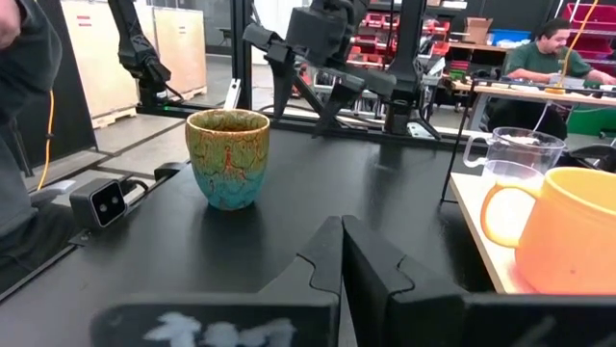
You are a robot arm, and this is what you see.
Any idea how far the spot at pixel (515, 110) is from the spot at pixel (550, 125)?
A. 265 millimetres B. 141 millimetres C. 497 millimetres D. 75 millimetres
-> A
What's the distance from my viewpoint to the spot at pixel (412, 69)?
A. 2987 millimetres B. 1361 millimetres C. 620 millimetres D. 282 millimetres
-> C
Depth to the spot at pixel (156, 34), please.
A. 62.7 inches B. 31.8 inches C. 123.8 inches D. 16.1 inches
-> C
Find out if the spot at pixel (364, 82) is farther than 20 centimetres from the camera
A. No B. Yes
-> B
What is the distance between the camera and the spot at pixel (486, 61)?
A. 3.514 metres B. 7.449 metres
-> A
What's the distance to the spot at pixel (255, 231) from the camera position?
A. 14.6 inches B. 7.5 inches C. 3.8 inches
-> A
